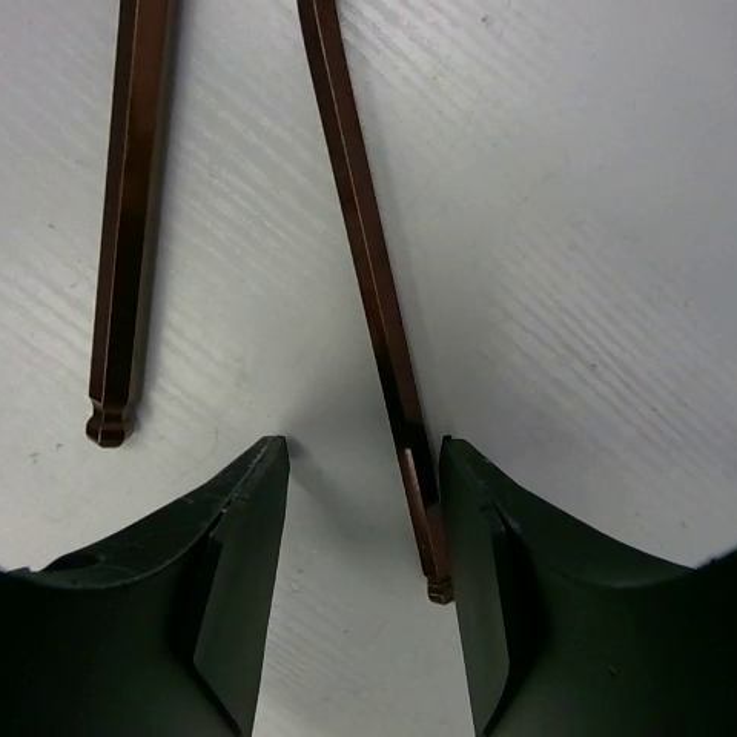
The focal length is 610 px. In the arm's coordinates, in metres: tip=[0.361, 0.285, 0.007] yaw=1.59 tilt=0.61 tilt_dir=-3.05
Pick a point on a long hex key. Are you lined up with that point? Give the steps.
Long hex key: at (145, 31)
Where the gripper would land if lowered straight down: (360, 446)
Gap right in the image ~ -0.043 m
Gap up in the image ~ 0.094 m
Image right, in the arm's axes = (cos(yaw), sin(yaw)) = (cos(1.59), sin(1.59)) = (-0.019, 1.000)
Image up, in the arm's axes = (-sin(yaw), cos(yaw)) = (-1.000, -0.019)
Move = gap right * image right + gap up * image up = -0.043 * (-0.019, 1.000) + 0.094 * (-1.000, -0.019) = (-0.093, -0.045) m
Target = tip + move = (0.361, 0.285) + (-0.093, -0.045) = (0.268, 0.240) m
Length of the move = sqrt((-0.093)**2 + (-0.045)**2) = 0.103 m
Lined up (within 0.02 m)? 0.103 >= 0.02, so no
